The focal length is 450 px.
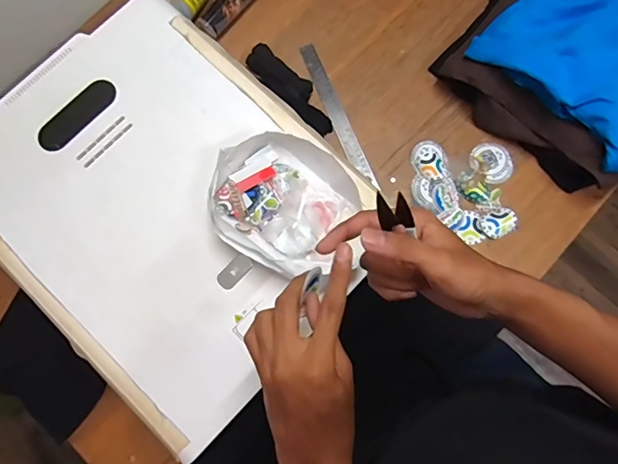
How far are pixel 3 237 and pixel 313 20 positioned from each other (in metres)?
0.608

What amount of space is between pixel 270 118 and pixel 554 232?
498 millimetres

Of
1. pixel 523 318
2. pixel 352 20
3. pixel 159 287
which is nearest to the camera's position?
pixel 523 318

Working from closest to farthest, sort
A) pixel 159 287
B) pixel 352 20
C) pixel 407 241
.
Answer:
pixel 407 241
pixel 159 287
pixel 352 20

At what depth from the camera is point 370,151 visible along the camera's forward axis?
0.758 m

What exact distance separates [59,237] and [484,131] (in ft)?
2.180

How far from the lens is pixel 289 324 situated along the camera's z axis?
0.337 meters

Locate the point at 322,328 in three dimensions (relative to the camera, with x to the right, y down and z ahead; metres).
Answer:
(0.010, 0.070, 0.324)

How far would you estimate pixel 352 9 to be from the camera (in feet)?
2.643

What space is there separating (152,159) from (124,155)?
0.125ft

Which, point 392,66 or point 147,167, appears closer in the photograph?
point 147,167

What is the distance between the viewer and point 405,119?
0.764 meters

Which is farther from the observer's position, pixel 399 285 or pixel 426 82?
pixel 426 82

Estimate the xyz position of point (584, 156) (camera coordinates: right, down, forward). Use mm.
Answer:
(419, -114, 684)

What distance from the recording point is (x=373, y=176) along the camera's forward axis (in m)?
0.748

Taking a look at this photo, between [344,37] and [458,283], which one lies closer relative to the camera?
[458,283]

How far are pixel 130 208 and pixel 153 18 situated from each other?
0.885ft

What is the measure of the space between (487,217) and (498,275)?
0.411 m

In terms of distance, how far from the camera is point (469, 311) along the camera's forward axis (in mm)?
374

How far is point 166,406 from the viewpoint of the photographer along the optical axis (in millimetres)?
521

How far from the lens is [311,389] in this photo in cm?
31.6

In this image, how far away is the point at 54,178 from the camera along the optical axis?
57.3cm

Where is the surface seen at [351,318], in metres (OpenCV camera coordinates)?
(0.066, 0.136, 0.701)
